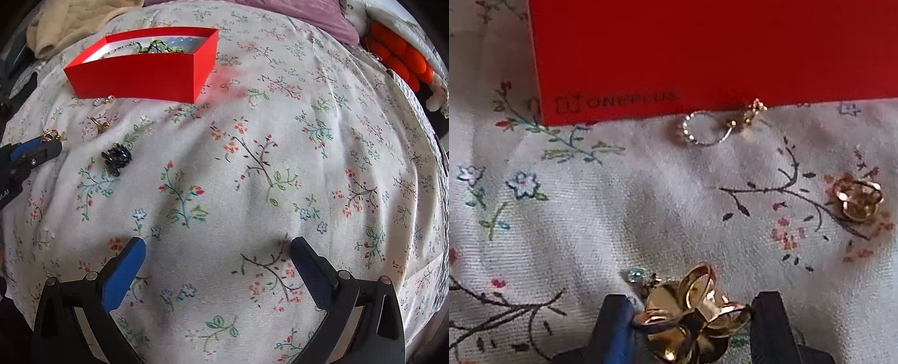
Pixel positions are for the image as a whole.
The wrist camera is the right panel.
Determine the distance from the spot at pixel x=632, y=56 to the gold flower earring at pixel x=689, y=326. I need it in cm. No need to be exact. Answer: 8
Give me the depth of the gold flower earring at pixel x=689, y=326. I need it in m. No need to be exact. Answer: 0.11
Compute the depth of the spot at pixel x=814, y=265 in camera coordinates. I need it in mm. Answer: 142
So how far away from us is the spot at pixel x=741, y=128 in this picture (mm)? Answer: 173
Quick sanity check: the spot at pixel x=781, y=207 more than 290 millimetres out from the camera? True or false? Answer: False.
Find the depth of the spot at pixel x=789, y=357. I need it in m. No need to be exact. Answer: 0.09
